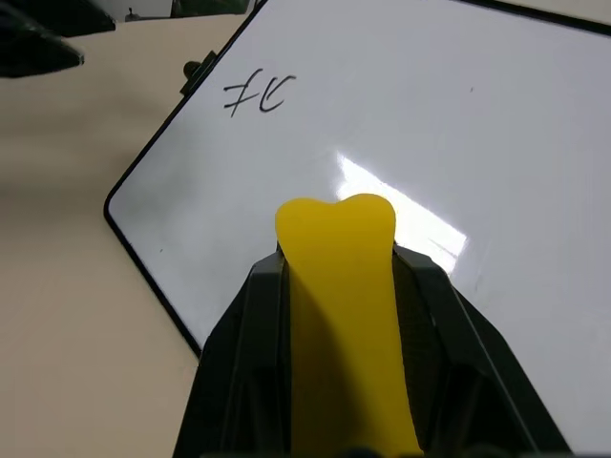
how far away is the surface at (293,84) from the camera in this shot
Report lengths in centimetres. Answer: about 20.5 centimetres
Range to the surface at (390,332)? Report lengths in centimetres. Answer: about 8.6 centimetres
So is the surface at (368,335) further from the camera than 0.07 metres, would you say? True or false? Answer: true
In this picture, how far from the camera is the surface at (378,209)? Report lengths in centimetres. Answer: about 9.9 centimetres
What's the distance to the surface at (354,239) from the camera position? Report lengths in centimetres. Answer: about 9.3 centimetres
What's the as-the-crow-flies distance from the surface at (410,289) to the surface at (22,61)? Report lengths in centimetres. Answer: about 18.7 centimetres
